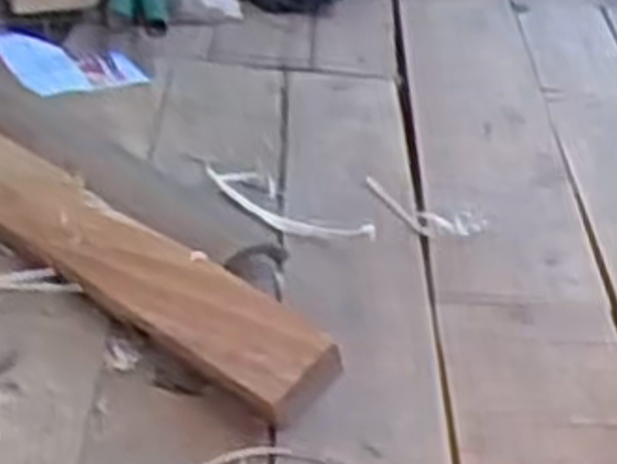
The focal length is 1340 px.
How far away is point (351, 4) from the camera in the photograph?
124.1 cm

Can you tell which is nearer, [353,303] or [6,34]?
[353,303]

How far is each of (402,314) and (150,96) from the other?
355mm

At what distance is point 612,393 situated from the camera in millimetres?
722

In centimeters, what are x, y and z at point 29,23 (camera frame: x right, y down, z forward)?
(-23.3, -17.4, 113.0)

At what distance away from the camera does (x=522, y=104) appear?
1.053 metres

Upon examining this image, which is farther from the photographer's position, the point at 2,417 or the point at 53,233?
the point at 53,233

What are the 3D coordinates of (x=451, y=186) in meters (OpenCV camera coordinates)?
(0.100, -0.032, 0.933)

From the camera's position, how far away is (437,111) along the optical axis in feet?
3.394

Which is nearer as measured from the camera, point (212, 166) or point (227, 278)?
point (227, 278)

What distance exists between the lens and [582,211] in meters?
0.886

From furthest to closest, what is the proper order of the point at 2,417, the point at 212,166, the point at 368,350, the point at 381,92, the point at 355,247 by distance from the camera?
1. the point at 381,92
2. the point at 212,166
3. the point at 355,247
4. the point at 368,350
5. the point at 2,417

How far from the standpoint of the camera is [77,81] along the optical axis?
3.459 ft

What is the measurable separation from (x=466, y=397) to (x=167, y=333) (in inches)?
6.21

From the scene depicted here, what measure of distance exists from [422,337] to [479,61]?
47.3 centimetres

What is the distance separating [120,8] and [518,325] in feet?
1.666

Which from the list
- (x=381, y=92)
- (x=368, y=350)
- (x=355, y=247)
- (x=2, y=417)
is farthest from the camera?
(x=381, y=92)

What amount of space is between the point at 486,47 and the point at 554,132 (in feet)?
0.645

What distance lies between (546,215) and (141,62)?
38.5 centimetres

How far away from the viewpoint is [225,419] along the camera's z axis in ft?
2.231

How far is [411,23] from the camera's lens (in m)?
1.218

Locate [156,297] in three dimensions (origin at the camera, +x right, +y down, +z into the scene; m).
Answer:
(-0.080, 0.035, 0.710)

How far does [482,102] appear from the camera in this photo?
1052 mm
